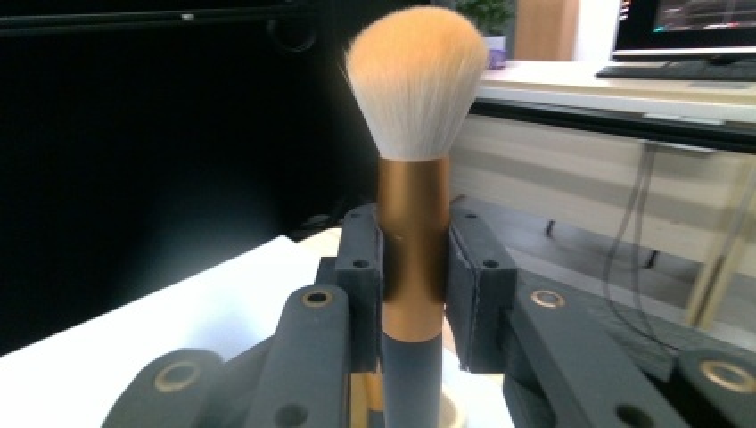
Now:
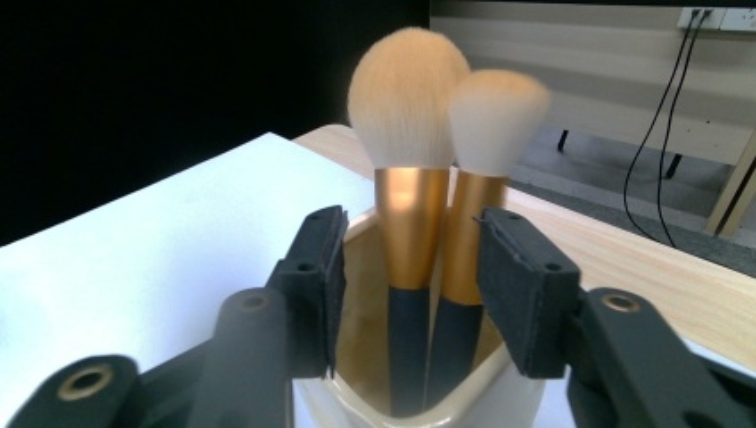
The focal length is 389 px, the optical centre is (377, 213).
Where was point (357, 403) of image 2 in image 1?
out of view
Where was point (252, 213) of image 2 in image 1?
[263, 313]
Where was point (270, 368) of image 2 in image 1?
on the gripper
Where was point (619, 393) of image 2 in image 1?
on the gripper
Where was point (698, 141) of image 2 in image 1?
[668, 239]
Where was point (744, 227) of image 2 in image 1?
[721, 321]
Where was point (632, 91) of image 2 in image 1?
[606, 191]
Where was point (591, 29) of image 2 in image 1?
[567, 136]
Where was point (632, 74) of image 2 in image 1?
[605, 176]
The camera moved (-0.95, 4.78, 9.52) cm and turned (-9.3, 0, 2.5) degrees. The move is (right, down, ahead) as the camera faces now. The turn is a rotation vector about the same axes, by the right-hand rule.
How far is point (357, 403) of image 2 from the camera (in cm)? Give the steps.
Match in image 1: out of view, so can't triangulate
Depth by eye ~ 8.0 cm
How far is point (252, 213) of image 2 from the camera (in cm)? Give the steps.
Match in image 1: (263, 313)
Lens distortion: small
Corrected for the turn = (263, 313) rotated by (9.3, 0, -2.5) degrees = (269, 253)
Disparity in y = 253 - 213 = 40 px
Pixels from centre = 253 - 213 = 40 px
Depth = (focal length * move down - pixels from centre * move ahead) / disparity = (389 * 4.78 - 40 * 9.52) / 40 = (1859.42 - 380.8) / 40 = 1478.62 / 40 = 37.0 cm
